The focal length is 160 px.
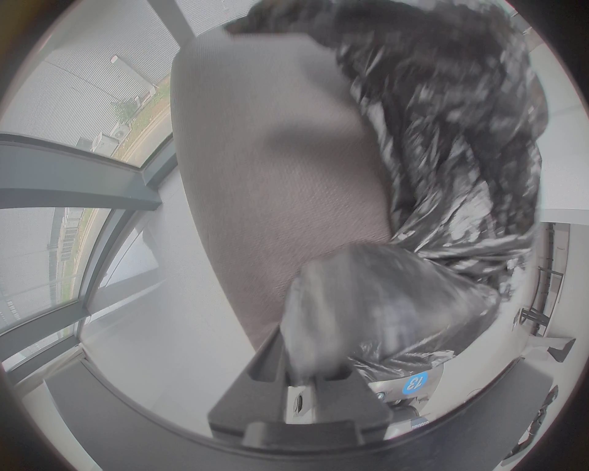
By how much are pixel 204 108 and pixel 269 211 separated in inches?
4.10

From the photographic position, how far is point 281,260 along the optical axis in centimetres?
10.1

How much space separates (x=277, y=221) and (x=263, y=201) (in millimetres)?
15

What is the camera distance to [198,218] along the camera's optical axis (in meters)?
0.103

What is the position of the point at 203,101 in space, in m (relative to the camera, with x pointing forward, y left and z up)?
(0.095, 0.075, 0.112)

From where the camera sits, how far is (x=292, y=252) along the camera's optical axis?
0.329 feet

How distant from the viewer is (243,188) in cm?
9.9

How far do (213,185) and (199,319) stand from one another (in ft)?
1.932

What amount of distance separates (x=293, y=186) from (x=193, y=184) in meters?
0.074

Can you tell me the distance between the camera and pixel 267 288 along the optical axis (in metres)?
0.104

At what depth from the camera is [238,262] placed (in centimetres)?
10.3

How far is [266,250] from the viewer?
0.101m

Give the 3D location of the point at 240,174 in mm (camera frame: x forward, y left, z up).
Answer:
(98, 36, 41)

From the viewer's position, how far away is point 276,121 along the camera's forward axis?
0.094 meters

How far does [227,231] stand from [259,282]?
0.040m

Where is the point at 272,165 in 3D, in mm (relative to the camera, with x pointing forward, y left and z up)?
(97, 14, 46)

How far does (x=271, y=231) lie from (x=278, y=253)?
0.58 inches

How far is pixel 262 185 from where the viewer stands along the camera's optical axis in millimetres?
98
